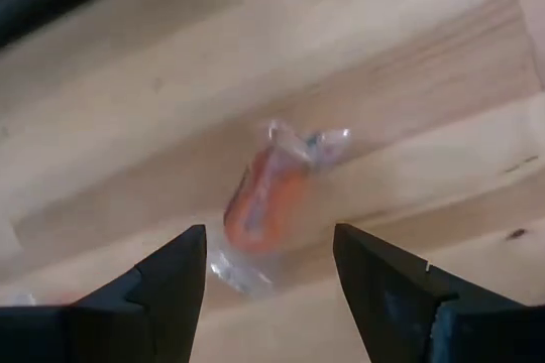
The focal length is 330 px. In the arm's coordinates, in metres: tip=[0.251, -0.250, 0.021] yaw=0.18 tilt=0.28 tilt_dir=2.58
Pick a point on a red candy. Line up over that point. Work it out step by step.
Red candy: pixel (262, 205)
Going straight down, the gripper lands at: (285, 215)
Gap right in the picture ≈ -0.009 m
Gap up in the picture ≈ 0.004 m
Picture right, in the arm's axes = (cos(yaw), sin(yaw)) = (cos(0.18), sin(0.18)) = (0.984, 0.179)
Picture up, in the arm's axes = (-sin(yaw), cos(yaw)) = (-0.179, 0.984)
Move = gap right × picture right + gap up × picture up = -0.009 × (0.984, 0.179) + 0.004 × (-0.179, 0.984) = (-0.010, 0.002) m
Goal = tip + move = (0.251, -0.250) + (-0.010, 0.002) = (0.241, -0.248) m
Distance to move = √((-0.010)² + 0.002²) = 0.010 m
Lined up before the move (within 0.02 m)? 0.010 < 0.02, so yes
